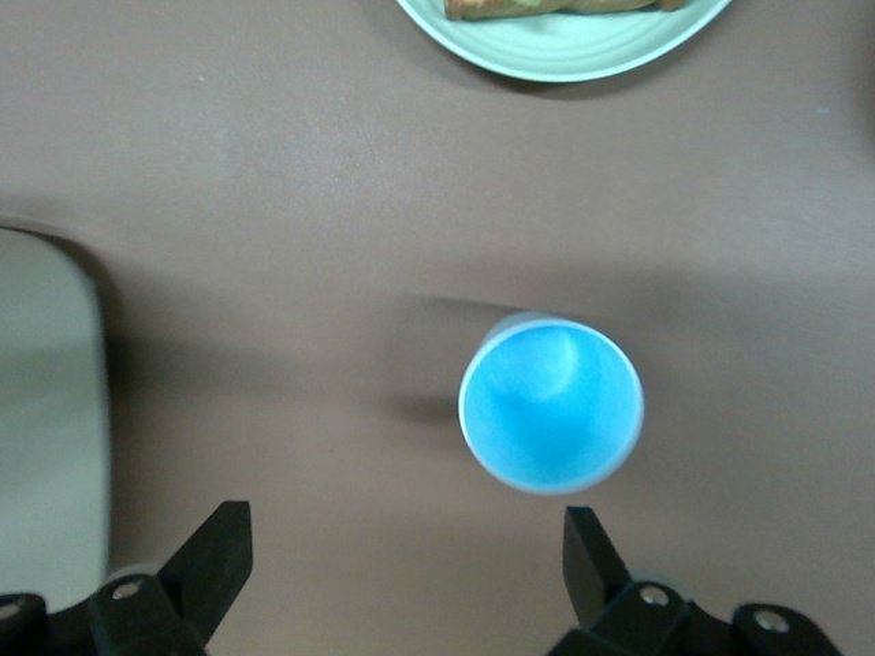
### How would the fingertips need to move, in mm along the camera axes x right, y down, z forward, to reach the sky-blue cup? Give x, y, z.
73, -27, 138

